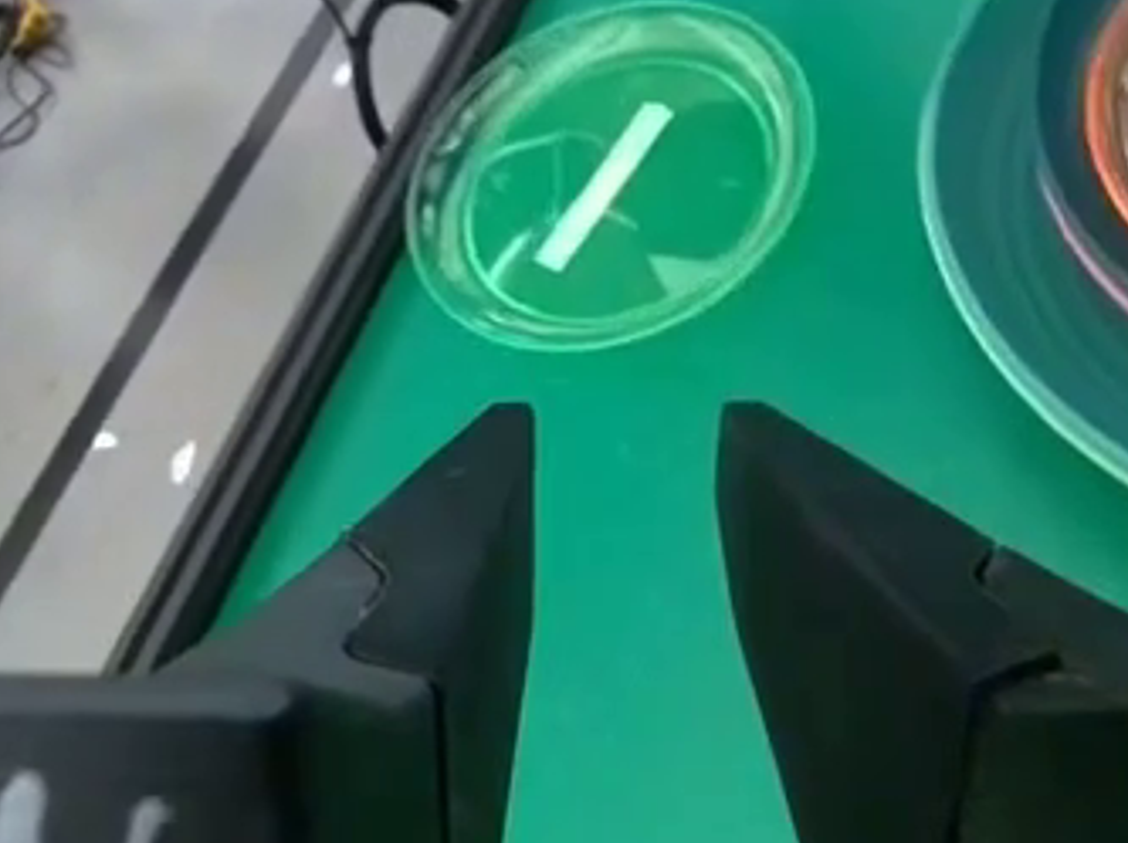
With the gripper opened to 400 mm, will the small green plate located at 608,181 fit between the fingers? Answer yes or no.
Yes
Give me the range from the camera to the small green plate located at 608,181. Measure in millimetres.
It's 412 mm away.
